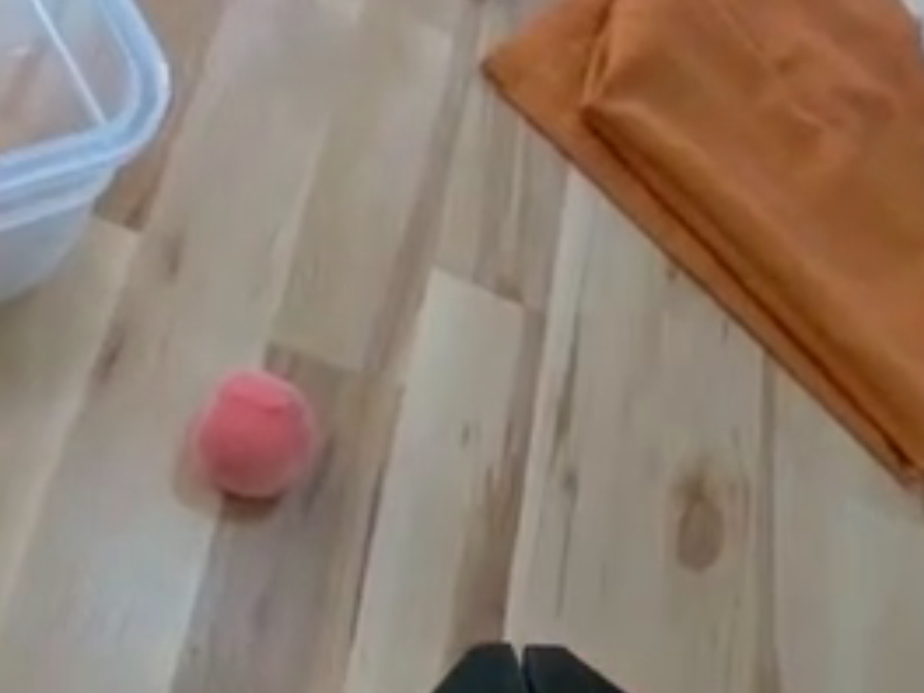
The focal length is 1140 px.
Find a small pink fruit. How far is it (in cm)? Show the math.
Position in the image: (253, 432)
Endpoints: (227, 495), (285, 379)
Size in the image = √((285 − 227)² + (495 − 379)²) = 130 px
Real size ≈ 3.4 cm
Distance = focal length × real size / size in the image = 1140 × 3.4 / 130 = 29.8 cm
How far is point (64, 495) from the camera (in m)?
0.290
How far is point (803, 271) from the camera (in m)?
0.422
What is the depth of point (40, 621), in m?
0.276
